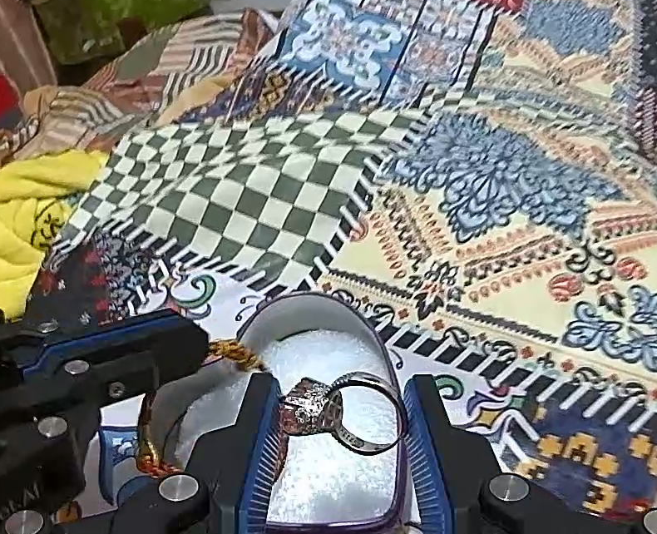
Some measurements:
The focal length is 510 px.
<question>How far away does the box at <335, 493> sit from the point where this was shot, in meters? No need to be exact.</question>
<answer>0.16 meters.</answer>
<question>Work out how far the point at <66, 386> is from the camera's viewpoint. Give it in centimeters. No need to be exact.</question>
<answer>Close to 12 centimeters.</answer>
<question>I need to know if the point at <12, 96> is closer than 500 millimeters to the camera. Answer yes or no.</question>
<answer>No.</answer>
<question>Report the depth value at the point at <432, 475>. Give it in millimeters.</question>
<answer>Estimated at 87 millimeters.</answer>
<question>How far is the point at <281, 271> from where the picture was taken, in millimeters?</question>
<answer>The camera is 258 millimeters from the point at <281, 271>.</answer>
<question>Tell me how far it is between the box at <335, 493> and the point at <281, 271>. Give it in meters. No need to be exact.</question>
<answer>It's about 0.12 meters.</answer>
